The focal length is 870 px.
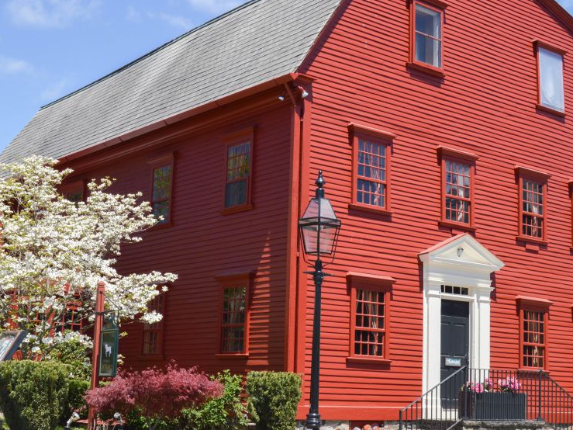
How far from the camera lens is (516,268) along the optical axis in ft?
66.8

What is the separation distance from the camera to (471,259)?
1925 cm

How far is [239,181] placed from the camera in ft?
61.2

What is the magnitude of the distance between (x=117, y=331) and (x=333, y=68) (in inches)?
282

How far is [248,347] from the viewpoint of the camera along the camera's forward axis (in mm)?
17399

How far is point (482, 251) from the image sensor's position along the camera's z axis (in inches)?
764

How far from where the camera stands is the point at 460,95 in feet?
66.4

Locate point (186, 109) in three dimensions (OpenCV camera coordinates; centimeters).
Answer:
(-234, -245, 2025)

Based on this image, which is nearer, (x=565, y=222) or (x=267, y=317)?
(x=267, y=317)

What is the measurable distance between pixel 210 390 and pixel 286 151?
5.43m

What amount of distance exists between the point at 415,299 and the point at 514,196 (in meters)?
4.27

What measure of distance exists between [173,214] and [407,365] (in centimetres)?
663

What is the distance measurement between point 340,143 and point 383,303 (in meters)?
3.38

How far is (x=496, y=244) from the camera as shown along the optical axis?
20043 millimetres

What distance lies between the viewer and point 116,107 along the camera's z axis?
25.6m

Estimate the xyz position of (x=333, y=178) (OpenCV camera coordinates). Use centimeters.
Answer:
(94, -72, 1734)

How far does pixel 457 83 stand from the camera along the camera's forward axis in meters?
20.3

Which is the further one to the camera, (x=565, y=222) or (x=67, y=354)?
(x=565, y=222)

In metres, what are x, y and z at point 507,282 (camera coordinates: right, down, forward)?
(5.09, 1.54, 20.08)

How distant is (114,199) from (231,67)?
4.20 m
